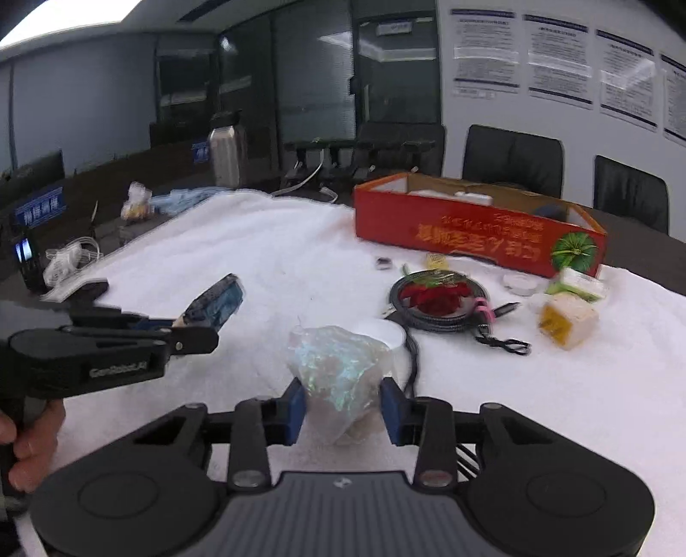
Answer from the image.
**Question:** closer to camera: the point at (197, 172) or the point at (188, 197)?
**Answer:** the point at (188, 197)

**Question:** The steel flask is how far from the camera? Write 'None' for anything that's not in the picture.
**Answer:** about 89.6 centimetres

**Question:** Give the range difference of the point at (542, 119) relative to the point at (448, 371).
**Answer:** about 175.0 centimetres

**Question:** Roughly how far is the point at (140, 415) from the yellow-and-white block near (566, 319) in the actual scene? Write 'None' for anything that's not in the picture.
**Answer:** about 33.5 centimetres

